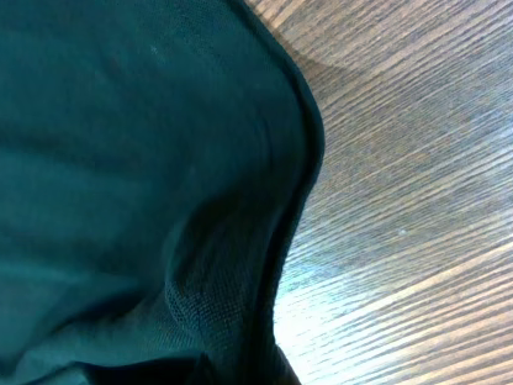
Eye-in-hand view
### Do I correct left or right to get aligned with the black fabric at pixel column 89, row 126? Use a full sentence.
To bring the tool in line with the black fabric at pixel column 89, row 126, nudge it left.

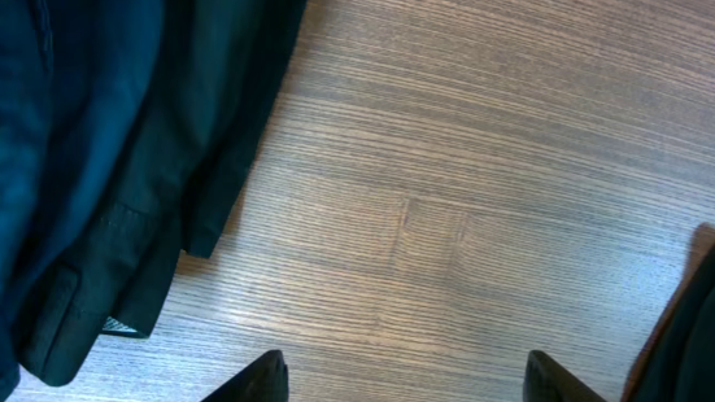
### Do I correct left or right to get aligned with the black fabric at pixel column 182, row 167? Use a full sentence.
To bring the tool in line with the black fabric at pixel column 182, row 167, nudge it left.

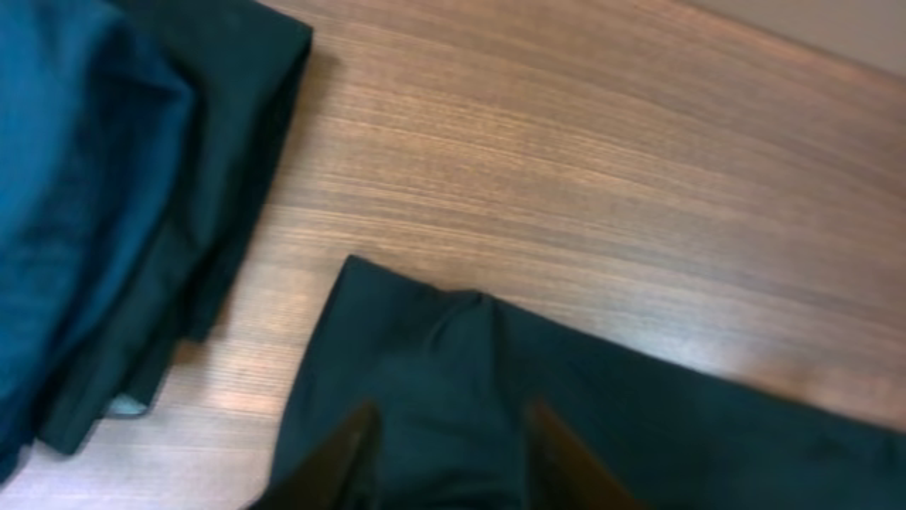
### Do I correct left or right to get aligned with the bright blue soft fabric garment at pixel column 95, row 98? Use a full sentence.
To bring the tool in line with the bright blue soft fabric garment at pixel column 95, row 98, nudge it left.

